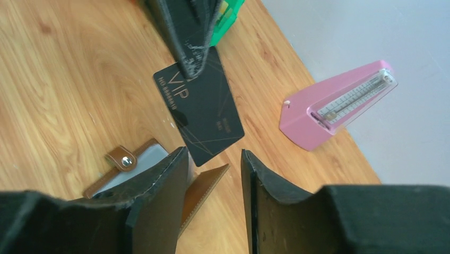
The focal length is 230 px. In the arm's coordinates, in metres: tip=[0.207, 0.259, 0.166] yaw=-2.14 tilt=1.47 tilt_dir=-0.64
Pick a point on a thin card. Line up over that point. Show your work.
Thin card: at (199, 100)
Spot straight below the gripper: (146, 203)
Gap right in the picture ≈ -0.009 m (as if seen from straight overhead; perspective puts the point's pixel right of the landing spot)
Gap up in the picture ≈ 0.045 m
Picture right, in the arm's axes = (cos(yaw), sin(yaw)) = (cos(-2.14), sin(-2.14)) = (-0.539, -0.842)
Picture up, in the arm's axes = (-sin(yaw), cos(yaw)) = (0.842, -0.539)
Move = gap right * picture right + gap up * picture up = -0.009 * (-0.539, -0.842) + 0.045 * (0.842, -0.539) = (0.043, -0.017) m
New position = tip + move = (0.207, 0.259) + (0.043, -0.017) = (0.250, 0.242) m
Distance to move = sqrt(0.043^2 + (-0.017)^2) = 0.046 m
Lined up before moving (within 0.02 m)? 0.046 >= 0.02, so no
